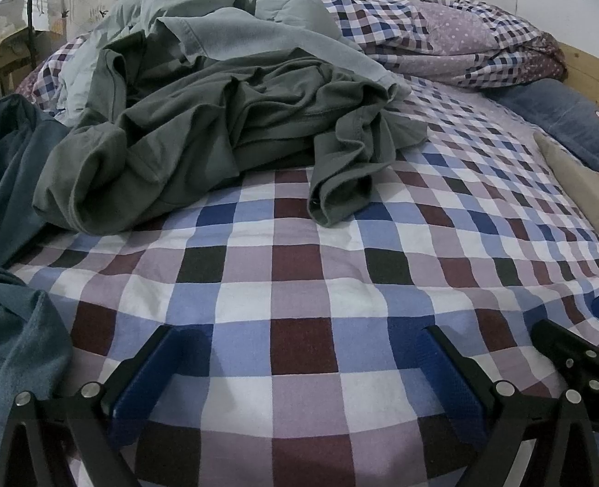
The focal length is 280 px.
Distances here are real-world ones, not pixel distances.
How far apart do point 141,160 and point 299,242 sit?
0.388 feet

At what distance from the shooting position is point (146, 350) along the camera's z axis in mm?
81

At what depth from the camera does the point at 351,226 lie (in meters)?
0.164

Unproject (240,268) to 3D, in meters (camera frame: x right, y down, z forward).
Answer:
(-0.029, 0.012, 0.134)

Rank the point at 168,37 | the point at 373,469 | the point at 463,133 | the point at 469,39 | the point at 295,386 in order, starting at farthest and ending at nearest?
the point at 469,39, the point at 463,133, the point at 168,37, the point at 295,386, the point at 373,469

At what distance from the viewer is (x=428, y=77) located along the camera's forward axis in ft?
2.044

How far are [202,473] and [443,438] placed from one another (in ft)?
0.263

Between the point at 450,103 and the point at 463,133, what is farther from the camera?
the point at 450,103

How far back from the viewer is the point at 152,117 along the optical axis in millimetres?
165

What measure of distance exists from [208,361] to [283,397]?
3.1 cm

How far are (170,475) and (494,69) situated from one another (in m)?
1.009

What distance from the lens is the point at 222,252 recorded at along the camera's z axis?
144 millimetres

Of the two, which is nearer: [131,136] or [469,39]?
[131,136]

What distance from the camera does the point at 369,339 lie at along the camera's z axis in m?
0.103

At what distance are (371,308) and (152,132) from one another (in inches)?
6.85

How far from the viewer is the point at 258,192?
0.193 metres

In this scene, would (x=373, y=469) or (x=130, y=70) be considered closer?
(x=373, y=469)

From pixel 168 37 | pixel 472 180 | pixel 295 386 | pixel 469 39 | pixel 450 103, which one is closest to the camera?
pixel 295 386

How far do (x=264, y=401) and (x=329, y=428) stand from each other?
0.023m

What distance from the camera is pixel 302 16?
0.319 metres

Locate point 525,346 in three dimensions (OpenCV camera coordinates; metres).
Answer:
(0.120, 0.054, 0.106)

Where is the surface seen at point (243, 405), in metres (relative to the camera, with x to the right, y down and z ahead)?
(-0.018, 0.053, 0.081)

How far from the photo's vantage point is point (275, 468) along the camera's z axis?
0.212ft
